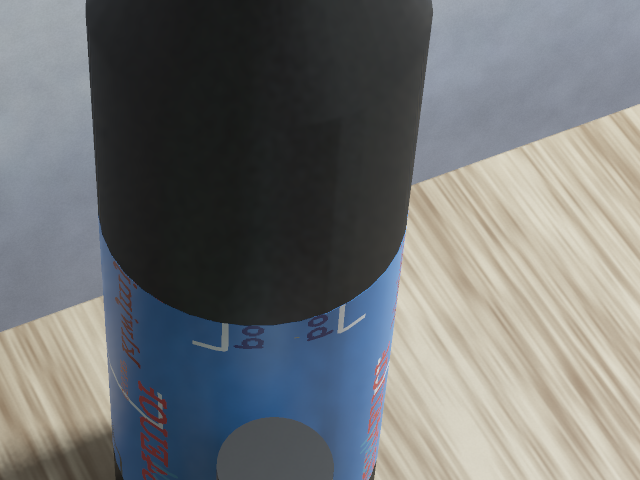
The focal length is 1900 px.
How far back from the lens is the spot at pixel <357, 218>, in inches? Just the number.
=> 19
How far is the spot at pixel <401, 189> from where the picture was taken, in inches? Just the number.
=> 20
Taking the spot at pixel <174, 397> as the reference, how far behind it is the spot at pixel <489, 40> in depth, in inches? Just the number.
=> 11
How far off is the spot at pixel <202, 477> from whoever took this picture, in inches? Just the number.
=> 23
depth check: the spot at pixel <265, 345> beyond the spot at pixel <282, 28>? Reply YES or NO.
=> YES
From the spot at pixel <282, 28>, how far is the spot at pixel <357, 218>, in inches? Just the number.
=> 3
